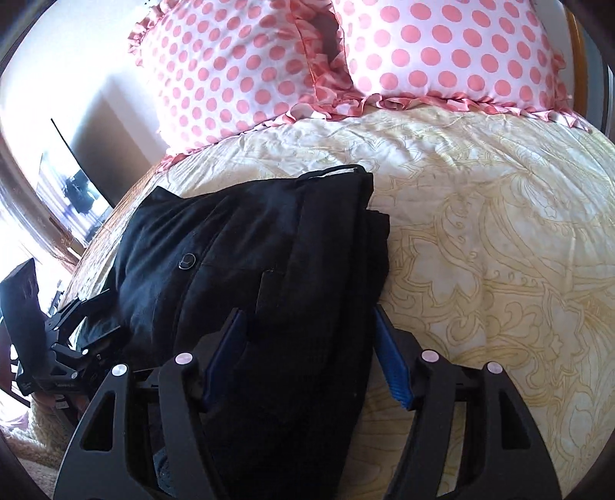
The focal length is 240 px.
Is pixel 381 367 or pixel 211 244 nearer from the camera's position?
pixel 381 367

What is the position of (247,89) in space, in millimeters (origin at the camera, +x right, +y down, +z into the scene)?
(-103, -279, 335)

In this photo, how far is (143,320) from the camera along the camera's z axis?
16.8 cm

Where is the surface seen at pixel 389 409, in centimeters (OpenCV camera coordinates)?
(3.9, 7.5, 8.9)

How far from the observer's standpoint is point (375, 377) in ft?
0.334

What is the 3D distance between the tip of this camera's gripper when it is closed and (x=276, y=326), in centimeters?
1.9

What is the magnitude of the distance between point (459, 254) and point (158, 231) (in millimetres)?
257

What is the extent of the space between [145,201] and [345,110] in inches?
11.93

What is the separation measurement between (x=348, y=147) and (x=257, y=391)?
0.793 feet

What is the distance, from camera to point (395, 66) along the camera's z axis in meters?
0.243

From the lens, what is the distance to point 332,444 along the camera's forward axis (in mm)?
85

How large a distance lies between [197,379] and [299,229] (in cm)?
11.0

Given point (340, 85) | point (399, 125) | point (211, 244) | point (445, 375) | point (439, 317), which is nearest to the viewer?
point (445, 375)

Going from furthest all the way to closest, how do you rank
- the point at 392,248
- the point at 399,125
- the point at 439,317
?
the point at 399,125, the point at 392,248, the point at 439,317

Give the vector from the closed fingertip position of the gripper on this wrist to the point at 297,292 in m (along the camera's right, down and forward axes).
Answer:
(-0.006, -0.013, 0.000)

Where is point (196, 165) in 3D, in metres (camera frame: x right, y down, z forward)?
(-0.209, -0.161, 0.393)

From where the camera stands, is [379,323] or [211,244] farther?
[211,244]

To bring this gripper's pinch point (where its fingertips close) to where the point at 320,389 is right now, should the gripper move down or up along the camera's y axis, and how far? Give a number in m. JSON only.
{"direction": "down", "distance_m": 0.031}

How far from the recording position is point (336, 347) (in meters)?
0.112

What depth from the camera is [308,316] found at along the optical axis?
0.395 feet

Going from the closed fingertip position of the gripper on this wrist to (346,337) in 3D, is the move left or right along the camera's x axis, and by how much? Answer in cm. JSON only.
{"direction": "right", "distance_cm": 1.9}

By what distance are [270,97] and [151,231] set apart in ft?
0.950

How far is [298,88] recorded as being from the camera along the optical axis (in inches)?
12.81

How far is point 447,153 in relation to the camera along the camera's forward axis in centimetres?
18.4

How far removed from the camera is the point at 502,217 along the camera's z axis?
12.4cm

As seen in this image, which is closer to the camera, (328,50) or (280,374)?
(280,374)

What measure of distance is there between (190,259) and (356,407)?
0.151 metres
